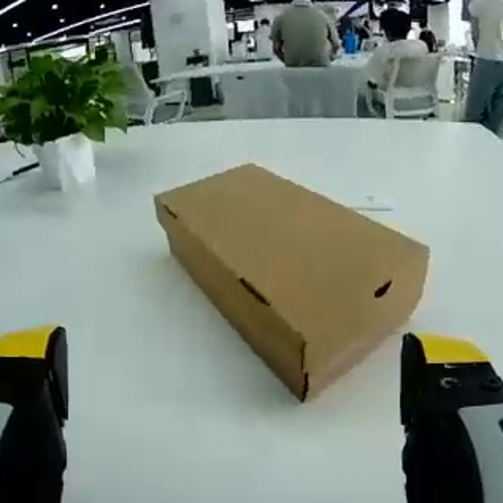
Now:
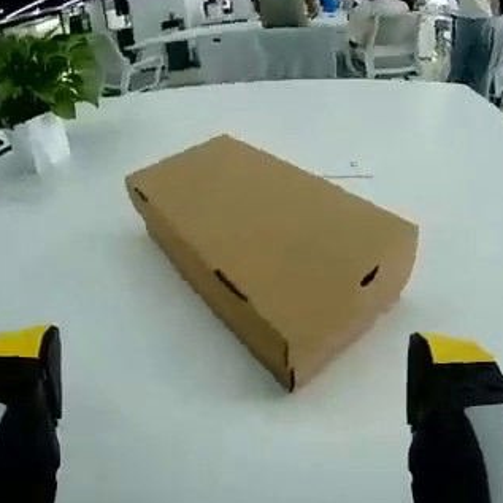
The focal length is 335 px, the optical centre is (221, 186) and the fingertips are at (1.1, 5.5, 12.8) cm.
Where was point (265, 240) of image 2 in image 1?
[287, 254]
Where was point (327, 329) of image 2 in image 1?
[343, 335]
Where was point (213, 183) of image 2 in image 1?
[239, 204]
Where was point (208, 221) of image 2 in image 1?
[234, 236]
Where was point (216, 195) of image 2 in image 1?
[242, 215]
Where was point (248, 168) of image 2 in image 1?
[272, 194]
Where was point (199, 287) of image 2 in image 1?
[219, 300]
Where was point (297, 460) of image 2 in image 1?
[305, 467]
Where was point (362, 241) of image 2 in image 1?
[376, 259]
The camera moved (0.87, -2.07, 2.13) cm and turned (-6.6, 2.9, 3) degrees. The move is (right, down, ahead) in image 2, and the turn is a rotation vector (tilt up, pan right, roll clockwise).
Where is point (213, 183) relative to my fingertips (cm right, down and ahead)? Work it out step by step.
In image 1: (239, 204)
Lens distortion: small
With the camera's turn undone = (239, 204) rotated by (6.6, -2.9, -3) degrees = (222, 165)
Disparity in y = 165 - 183 = -18 px
Pixels from centre = 165 - 186 = -21 px
Depth = (focal length * move down - pixels from centre * move ahead) / disparity = (335 * (-2.07) - (-21) * 2.13) / (-18) = (-693.45 - (-44.73)) / (-18) = -648.72 / (-18) = 36.0 cm
Right of the camera = (x - centre x) * depth / focal length = (213 - 221) * 36.0 / 335 = -0.9 cm
Down from the camera = (y - centre y) * depth / focal length = (183 - 186) * 36.0 / 335 = -0.3 cm
Offset = (right, down, depth) - fingertips = (-0.9, -0.3, 36.0) - (1.1, 5.5, 12.8) = (-2.0, -5.8, 23.2) cm
Between the fingers? no
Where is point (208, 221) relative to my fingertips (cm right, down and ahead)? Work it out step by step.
In image 1: (234, 236)
Lens distortion: small
With the camera's turn undone = (234, 236) rotated by (6.6, -2.9, -3) degrees = (219, 197)
Disparity in y = 197 - 221 = -24 px
Pixels from centre = 197 - 186 = 11 px
Depth = (focal length * move down - pixels from centre * move ahead) / disparity = (335 * (-2.07) - 11 * 2.13) / (-24) = (-693.45 - 23.43) / (-24) = -716.88 / (-24) = 29.9 cm
Right of the camera = (x - centre x) * depth / focal length = (208 - 221) * 29.9 / 335 = -1.2 cm
Down from the camera = (y - centre y) * depth / focal length = (221 - 186) * 29.9 / 335 = 3.1 cm
Offset = (right, down, depth) - fingertips = (-1.2, 3.1, 29.9) - (1.1, 5.5, 12.8) = (-2.3, -2.4, 17.1) cm
Between the fingers? no
